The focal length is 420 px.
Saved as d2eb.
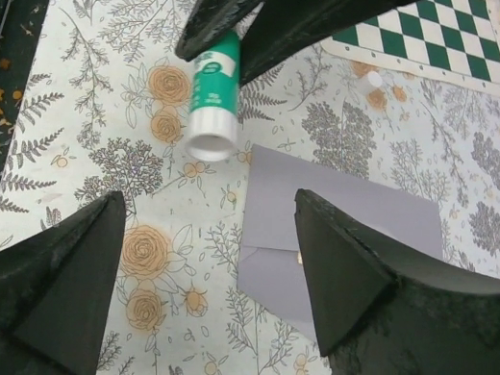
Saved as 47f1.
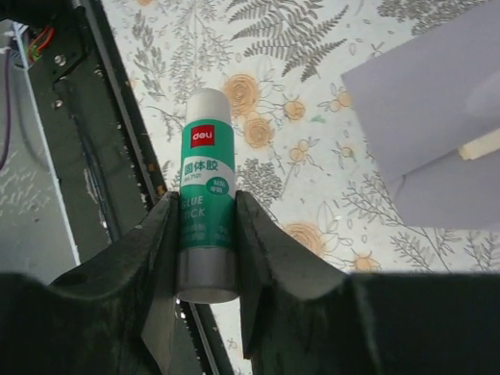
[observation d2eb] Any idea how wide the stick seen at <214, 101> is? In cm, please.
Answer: I'd estimate 1.9 cm.
